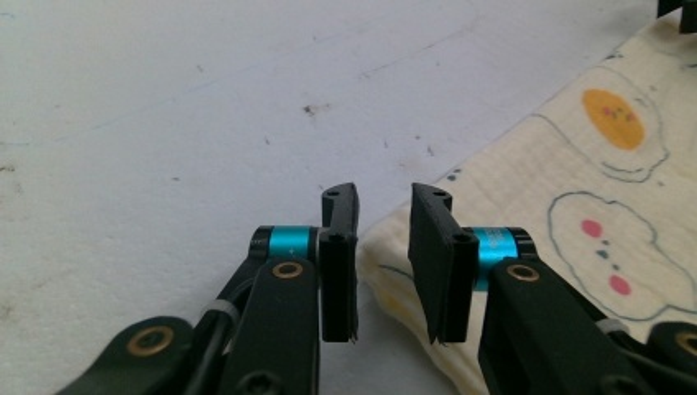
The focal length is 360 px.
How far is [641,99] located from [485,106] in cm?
10.4

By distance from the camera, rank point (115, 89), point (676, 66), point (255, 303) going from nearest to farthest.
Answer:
point (255, 303) < point (115, 89) < point (676, 66)

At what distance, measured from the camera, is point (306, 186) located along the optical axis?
14.1 cm

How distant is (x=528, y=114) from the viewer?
0.194 m

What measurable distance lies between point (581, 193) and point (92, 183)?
202 mm

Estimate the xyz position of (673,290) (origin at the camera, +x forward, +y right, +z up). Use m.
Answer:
(0.141, 0.130, -0.038)

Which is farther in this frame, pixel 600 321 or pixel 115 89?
pixel 115 89

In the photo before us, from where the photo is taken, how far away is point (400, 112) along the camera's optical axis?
0.584 feet

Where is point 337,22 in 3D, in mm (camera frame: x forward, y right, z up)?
(220, -6, 108)

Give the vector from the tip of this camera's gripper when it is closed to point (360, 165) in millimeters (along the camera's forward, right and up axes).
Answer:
(40, -5, 20)

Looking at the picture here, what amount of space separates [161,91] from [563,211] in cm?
18.4

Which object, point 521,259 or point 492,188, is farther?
point 492,188

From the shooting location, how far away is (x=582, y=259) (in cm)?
13.1

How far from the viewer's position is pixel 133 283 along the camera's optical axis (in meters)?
0.109

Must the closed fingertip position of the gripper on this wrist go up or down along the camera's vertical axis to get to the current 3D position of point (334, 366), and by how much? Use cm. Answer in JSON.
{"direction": "down", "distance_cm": 4.3}

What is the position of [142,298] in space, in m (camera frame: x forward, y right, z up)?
(0.107, -0.062, -0.031)

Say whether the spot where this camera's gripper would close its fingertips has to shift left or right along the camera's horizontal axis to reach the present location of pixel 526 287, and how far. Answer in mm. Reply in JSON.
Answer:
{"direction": "right", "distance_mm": 22}

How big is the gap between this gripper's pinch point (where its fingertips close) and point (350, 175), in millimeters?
40

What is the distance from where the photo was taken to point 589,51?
262 millimetres

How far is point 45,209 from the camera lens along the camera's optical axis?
0.118 meters

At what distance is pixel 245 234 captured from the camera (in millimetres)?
125

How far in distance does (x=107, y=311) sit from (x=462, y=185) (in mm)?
131

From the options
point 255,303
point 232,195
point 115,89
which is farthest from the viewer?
point 115,89

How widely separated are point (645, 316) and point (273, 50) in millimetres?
198

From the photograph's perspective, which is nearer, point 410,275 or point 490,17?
point 410,275

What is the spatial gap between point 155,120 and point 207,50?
0.182 feet

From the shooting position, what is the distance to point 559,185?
16.3cm
